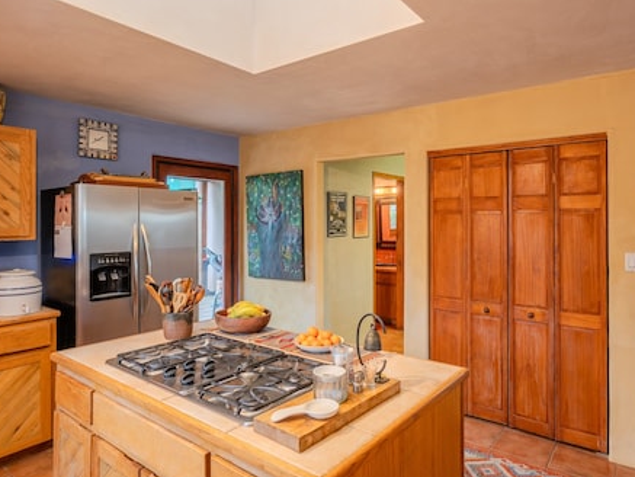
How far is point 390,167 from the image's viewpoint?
5550 mm

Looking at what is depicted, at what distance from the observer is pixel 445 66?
2566 mm

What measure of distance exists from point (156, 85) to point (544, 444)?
11.8 ft

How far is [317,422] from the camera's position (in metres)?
1.21

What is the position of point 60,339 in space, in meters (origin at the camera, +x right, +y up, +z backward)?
(-1.79, -0.70, -3.08)

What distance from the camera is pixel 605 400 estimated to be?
2.74m

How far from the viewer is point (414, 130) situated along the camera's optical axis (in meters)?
3.49

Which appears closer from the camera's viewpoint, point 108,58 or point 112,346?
point 112,346

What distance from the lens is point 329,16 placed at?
2.32 metres

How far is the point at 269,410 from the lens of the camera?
131 cm

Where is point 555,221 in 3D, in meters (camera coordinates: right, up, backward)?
(1.61, 0.12, -2.89)

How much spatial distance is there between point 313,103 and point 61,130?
1.99m

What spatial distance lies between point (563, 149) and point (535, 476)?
2045mm

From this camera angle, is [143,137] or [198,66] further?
[143,137]

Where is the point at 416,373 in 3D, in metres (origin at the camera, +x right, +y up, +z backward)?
(0.39, -0.53, -1.71)

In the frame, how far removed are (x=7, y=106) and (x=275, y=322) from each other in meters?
2.95

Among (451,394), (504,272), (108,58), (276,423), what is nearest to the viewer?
(276,423)

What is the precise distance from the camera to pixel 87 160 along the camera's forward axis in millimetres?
3616

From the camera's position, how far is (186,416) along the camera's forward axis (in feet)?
4.39

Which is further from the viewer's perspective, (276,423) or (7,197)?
(7,197)

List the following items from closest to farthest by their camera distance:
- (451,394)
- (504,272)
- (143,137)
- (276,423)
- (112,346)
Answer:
(276,423), (451,394), (112,346), (504,272), (143,137)

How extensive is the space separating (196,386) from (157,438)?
0.20 metres

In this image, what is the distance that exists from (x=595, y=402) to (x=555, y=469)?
1.66 feet
